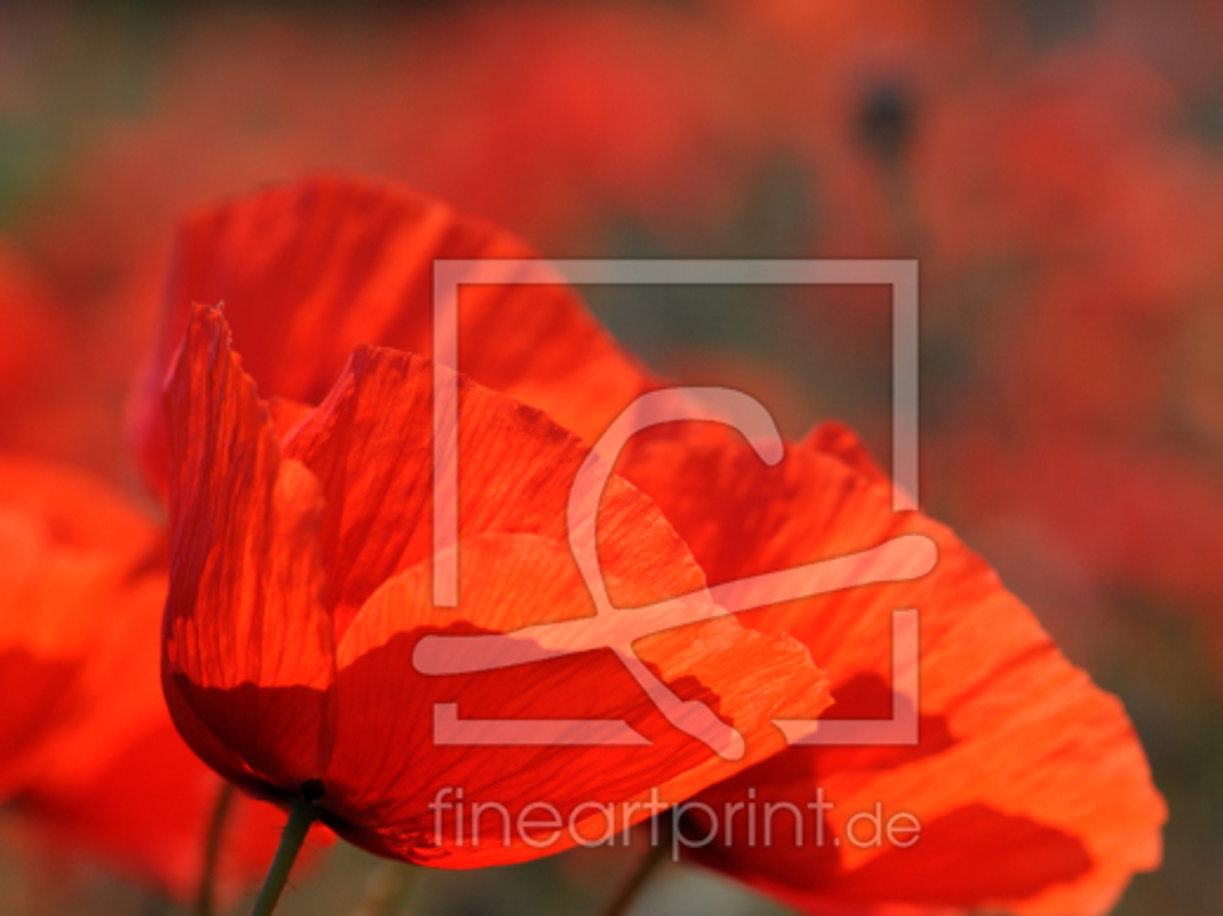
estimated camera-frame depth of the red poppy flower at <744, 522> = 26.5 centimetres.
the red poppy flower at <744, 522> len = 9.4 centimetres.
